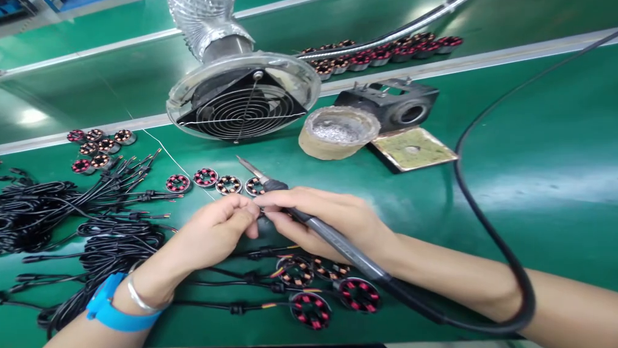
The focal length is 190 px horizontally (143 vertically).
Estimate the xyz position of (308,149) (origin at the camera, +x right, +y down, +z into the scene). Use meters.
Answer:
(0.000, -0.046, 0.305)

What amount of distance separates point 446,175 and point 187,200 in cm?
33.3

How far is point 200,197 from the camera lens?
25.4 cm

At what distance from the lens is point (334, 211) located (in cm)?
18.0

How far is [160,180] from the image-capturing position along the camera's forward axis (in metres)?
0.245

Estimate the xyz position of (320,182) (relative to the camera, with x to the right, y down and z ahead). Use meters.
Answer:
(0.013, 0.015, 0.303)

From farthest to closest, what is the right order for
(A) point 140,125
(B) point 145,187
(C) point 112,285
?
(A) point 140,125 → (B) point 145,187 → (C) point 112,285

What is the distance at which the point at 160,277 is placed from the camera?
5.60 inches

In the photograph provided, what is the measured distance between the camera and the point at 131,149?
265 millimetres

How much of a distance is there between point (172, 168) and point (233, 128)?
0.133 meters

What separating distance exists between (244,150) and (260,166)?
44 mm

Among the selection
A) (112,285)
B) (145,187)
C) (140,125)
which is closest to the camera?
(112,285)

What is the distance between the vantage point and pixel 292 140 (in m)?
0.325

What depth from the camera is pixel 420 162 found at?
330 millimetres

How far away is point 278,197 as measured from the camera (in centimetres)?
18.0

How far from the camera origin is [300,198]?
0.586ft

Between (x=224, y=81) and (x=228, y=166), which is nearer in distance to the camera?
(x=224, y=81)

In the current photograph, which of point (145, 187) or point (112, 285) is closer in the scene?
point (112, 285)

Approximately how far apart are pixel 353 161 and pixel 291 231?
6.78 inches

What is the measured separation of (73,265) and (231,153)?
0.300 m

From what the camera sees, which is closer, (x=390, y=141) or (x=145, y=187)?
(x=145, y=187)

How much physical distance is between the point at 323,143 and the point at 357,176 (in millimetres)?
82

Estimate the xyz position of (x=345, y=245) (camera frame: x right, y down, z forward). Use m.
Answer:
(0.023, 0.070, 0.178)
